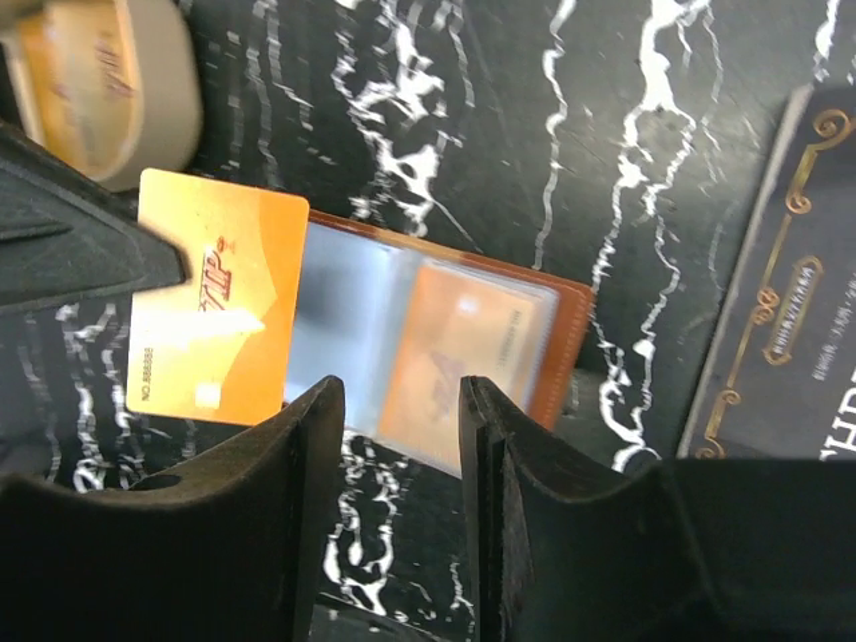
lateral correction for the gold-orange VIP credit card at column 209, row 335: Left
the gold-orange VIP credit card at column 209, row 335 axial distance ahead of gripper: 3.2 cm
